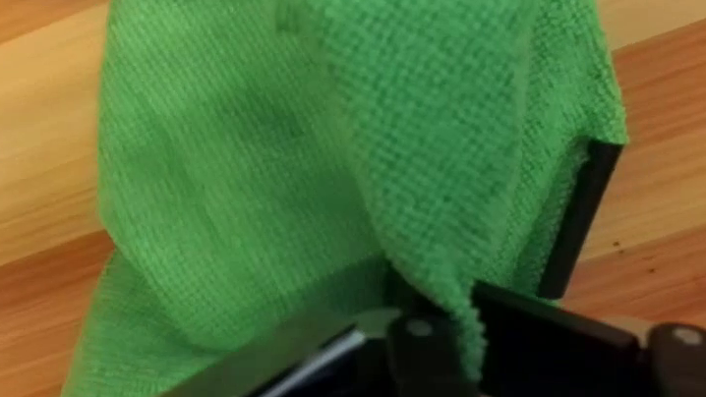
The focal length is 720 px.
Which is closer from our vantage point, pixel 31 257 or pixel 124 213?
pixel 124 213

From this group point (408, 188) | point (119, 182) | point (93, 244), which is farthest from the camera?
point (93, 244)

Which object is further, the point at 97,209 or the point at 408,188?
the point at 97,209

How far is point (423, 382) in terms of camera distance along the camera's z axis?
10.4 centimetres

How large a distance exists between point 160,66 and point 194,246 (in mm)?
46

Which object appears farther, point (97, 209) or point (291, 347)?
point (97, 209)

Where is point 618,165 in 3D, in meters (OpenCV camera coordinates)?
(0.077, -0.010, 0.215)

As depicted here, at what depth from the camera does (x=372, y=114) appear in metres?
0.14

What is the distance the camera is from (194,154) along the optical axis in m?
0.18

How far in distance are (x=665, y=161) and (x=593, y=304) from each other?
0.162 feet

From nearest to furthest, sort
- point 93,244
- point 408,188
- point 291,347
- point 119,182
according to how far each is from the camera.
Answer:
point 291,347 → point 408,188 → point 119,182 → point 93,244

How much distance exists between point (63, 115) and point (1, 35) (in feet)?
0.09

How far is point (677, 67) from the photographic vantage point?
206 mm

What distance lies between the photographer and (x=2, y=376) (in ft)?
0.76

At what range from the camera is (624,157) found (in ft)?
0.70

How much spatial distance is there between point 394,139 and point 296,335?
0.04m

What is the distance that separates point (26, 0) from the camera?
0.19 m

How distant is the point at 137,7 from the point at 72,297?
0.317 feet

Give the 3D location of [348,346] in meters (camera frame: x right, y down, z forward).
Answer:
(-0.001, 0.025, 0.119)

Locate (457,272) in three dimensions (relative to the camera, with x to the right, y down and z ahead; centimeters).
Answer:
(2.1, 1.5, 14.4)

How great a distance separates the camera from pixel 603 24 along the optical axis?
0.20 m

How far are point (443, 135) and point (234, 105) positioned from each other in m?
0.06

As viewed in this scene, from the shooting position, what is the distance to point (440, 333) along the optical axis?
0.12 meters
